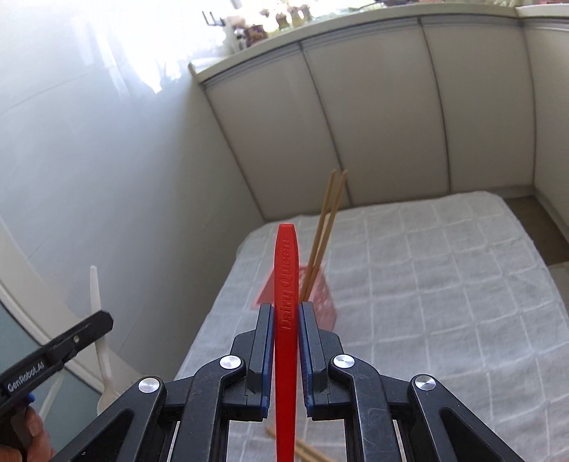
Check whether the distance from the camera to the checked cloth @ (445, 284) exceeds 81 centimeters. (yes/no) No
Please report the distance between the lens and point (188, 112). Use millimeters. 755
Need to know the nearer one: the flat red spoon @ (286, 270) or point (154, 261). flat red spoon @ (286, 270)
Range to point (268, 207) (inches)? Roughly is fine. 43
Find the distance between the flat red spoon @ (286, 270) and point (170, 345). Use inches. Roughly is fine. 26
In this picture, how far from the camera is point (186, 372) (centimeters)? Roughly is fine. 37
